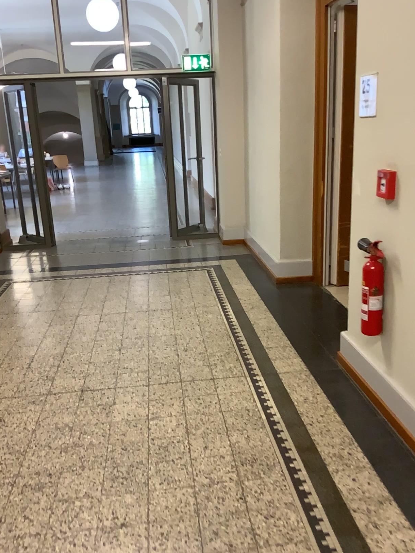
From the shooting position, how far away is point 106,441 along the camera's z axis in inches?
108

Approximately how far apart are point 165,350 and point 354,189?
1.70m

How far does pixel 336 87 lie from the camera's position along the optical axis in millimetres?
4644

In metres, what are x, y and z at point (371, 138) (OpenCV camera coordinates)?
(0.86, -0.72, 2.84)

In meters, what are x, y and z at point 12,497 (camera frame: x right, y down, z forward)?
(-0.85, 0.96, 2.35)

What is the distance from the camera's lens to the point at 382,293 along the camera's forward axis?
2813 millimetres

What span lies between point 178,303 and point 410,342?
2.52 metres

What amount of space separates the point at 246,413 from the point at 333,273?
2148 millimetres

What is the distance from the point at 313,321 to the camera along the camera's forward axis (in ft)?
13.8

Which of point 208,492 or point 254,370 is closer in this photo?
point 208,492

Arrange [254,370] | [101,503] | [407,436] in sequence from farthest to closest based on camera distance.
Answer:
[254,370], [407,436], [101,503]

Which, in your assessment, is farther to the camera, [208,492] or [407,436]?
[407,436]

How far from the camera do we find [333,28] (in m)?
4.61

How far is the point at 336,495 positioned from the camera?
226 centimetres

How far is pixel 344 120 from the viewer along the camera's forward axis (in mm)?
4561

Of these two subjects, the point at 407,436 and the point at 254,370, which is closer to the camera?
the point at 407,436

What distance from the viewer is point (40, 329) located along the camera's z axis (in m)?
4.30

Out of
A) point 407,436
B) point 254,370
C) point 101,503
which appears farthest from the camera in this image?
point 254,370

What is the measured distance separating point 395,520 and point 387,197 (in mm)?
1479

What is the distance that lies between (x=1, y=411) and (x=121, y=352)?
3.16ft

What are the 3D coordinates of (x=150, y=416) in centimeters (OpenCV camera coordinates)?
(-31, 77, 296)

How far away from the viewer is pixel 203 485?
2.38 m

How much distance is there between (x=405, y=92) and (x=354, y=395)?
163cm
